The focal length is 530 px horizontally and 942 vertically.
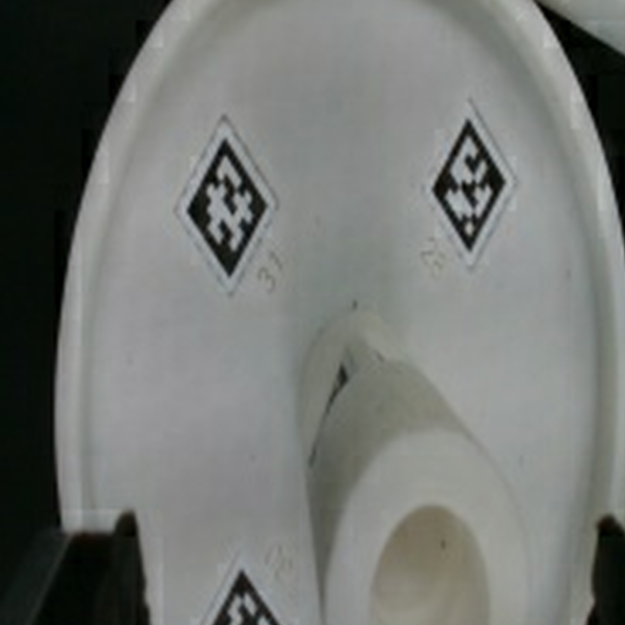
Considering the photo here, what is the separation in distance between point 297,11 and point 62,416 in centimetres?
10.8

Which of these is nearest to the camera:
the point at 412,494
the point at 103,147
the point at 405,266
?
the point at 412,494

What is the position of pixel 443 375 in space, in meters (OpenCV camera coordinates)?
(0.049, 0.013, 0.199)

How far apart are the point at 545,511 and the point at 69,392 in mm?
172

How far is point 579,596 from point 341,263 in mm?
115

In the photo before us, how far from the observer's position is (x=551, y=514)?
8.07 inches

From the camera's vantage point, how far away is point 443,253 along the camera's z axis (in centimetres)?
19.5

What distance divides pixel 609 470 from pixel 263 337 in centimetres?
12.9

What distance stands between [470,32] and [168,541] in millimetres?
148

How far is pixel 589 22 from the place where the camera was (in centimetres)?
18.6

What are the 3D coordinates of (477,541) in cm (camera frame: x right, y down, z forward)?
(3.3, 2.6, 10.8)

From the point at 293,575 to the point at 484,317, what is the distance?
3.50 inches

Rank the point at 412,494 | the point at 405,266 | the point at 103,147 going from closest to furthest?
the point at 412,494 < the point at 103,147 < the point at 405,266

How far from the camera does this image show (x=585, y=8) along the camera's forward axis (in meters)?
0.180

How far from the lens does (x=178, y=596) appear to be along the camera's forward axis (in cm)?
19.8

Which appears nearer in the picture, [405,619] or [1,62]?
[405,619]

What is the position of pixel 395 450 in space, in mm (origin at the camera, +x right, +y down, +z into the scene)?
(16, 15, 105)

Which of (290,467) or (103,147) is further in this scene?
(290,467)

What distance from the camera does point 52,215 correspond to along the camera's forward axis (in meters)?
0.187

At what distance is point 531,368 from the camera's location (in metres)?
0.201

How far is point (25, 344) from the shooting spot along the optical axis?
189 millimetres

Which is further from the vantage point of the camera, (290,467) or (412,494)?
(290,467)

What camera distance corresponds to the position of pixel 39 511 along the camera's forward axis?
7.65 inches
